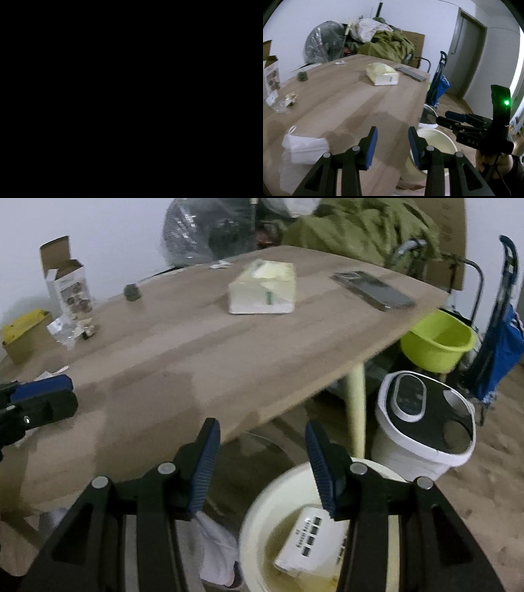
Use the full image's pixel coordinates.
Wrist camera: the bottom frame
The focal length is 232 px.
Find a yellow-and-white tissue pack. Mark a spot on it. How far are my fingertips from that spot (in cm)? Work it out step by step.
Where the fingertips would meet: at (263, 426), depth ~ 12.9 cm
Yellow-and-white tissue pack: at (263, 290), depth ~ 32.4 cm
Ahead = object depth - fingertip depth = 32.4 - 12.9 = 19.5 cm
Right of the fingertips ~ 0.2 cm
Down from the fingertips ~ -14.0 cm
Distance = sqrt(ahead**2 + right**2 + down**2) = sqrt(19.5**2 + 0.2**2 + (-14.0)**2) = 24.0 cm
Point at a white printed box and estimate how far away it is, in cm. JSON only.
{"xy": [311, 538], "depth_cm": 28.6}
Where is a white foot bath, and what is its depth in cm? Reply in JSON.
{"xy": [421, 424], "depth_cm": 59.4}
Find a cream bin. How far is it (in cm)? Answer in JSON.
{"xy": [254, 519], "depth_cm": 23.4}
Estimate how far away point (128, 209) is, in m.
0.663
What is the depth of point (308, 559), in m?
0.252
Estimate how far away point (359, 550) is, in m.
0.040
